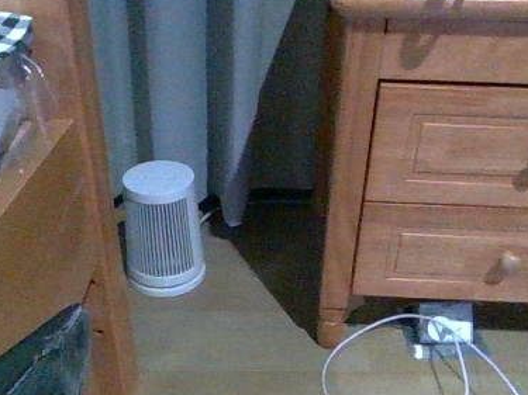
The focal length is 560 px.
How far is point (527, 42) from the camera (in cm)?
57.1
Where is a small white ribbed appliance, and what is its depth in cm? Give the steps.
Position in the image: (166, 260)
Edge pixels: (160, 160), (167, 295)
Size in pixels = sqrt((167 - 160)^2 + (295 - 160)^2) = 135 px
Physical size: about 23.0 cm
Distance = focal length * physical size / size in pixels = 560 * 23.0 / 135 = 95.4 cm
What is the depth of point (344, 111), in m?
0.623
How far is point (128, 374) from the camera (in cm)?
73.1
